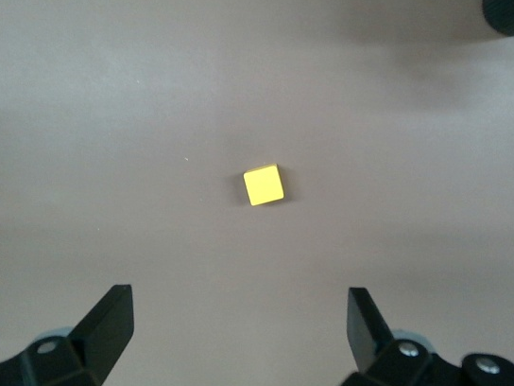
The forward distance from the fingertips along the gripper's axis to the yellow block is 37.0cm.
